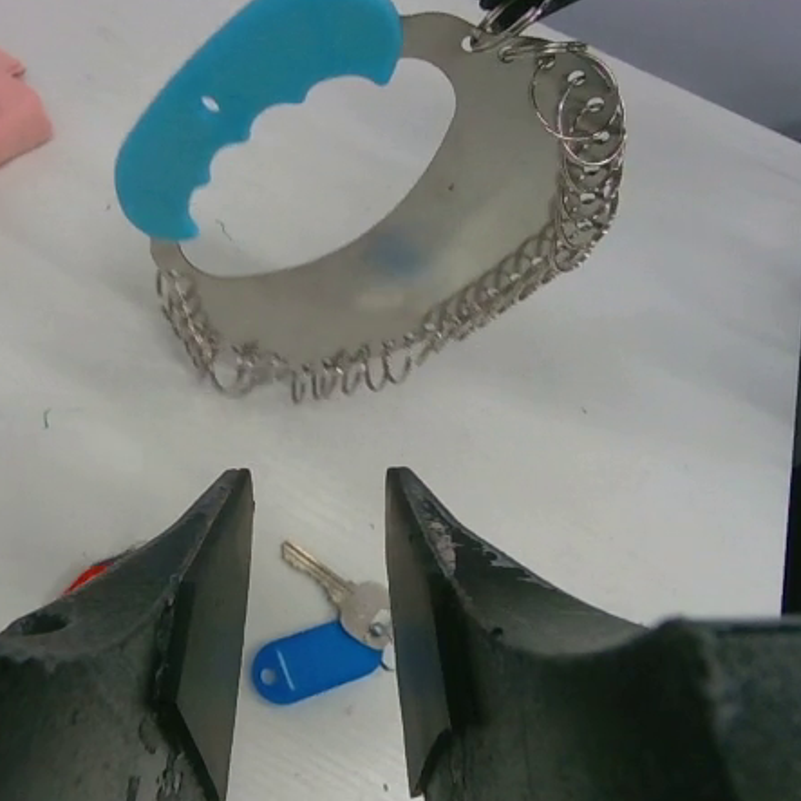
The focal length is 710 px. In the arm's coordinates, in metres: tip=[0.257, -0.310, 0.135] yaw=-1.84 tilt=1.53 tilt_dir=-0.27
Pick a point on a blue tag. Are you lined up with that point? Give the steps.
Blue tag: pixel (302, 664)
Spot straight below the gripper: (263, 652)
Offset right in the picture ≈ 0.014 m
Offset up in the picture ≈ -0.003 m
Picture right, in the arm's axes = (cos(yaw), sin(yaw)) = (cos(-1.84), sin(-1.84)) = (-0.266, -0.964)
Picture up, in the arm's axes = (-sin(yaw), cos(yaw)) = (0.964, -0.266)
Move = offset right × picture right + offset up × picture up = 0.014 × (-0.266, -0.964) + (-0.003) × (0.964, -0.266) = (-0.007, -0.013) m
New position = tip + move = (0.257, -0.310) + (-0.007, -0.013) = (0.250, -0.323) m
Distance to move = √((-0.007)² + (-0.013)²) = 0.015 m
Lined up (within 0.02 m)? 0.015 < 0.02, so yes
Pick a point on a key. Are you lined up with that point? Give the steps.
Key: pixel (362, 601)
Spot straight below the gripper: (263, 652)
Offset right in the picture ≈ 0.036 m
Offset up in the picture ≈ 0.020 m
Picture right, in the arm's axes = (cos(yaw), sin(yaw)) = (cos(-1.84), sin(-1.84)) = (-0.266, -0.964)
Picture up, in the arm's axes = (-sin(yaw), cos(yaw)) = (0.964, -0.266)
Move = offset right × picture right + offset up × picture up = 0.036 × (-0.266, -0.964) + 0.020 × (0.964, -0.266) = (0.010, -0.040) m
New position = tip + move = (0.257, -0.310) + (0.010, -0.040) = (0.267, -0.350) m
Distance to move = √(0.010² + (-0.040)²) = 0.041 m
Lined up (within 0.02 m)? 0.041 ≥ 0.02, so no
